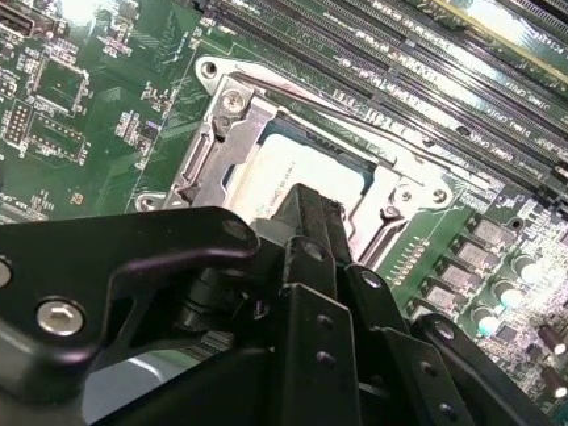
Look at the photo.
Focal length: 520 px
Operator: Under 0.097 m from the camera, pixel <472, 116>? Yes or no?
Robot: No.
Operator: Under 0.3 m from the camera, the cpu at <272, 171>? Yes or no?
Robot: Yes.
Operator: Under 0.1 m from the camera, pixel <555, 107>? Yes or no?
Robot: No.
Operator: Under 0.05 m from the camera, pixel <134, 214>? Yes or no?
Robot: No.
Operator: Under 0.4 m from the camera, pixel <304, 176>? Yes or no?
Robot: Yes.
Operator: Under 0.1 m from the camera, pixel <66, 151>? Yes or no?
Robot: No.
